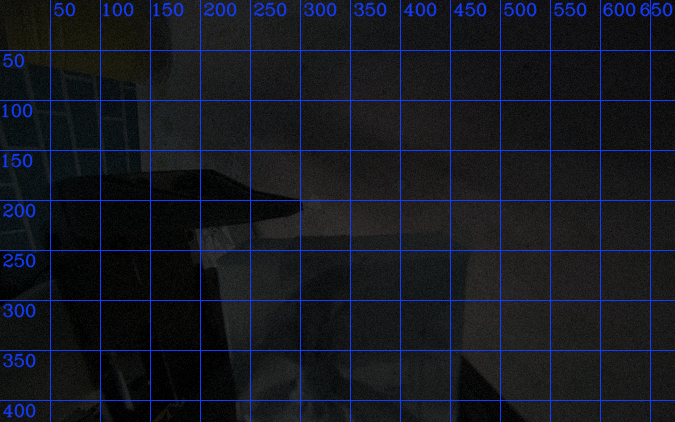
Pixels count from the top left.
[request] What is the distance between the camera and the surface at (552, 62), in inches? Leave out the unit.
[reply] 5.6
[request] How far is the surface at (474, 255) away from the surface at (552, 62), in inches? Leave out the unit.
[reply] 4.9
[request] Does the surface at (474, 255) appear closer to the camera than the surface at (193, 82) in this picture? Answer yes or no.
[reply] yes
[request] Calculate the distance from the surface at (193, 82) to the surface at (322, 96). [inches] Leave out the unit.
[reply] 9.7
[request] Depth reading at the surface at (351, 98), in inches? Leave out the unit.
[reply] 8.6
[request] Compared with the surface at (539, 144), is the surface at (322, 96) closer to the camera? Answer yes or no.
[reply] no
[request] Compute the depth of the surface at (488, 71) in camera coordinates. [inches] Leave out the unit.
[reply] 6.3
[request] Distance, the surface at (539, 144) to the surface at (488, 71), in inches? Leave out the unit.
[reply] 2.2
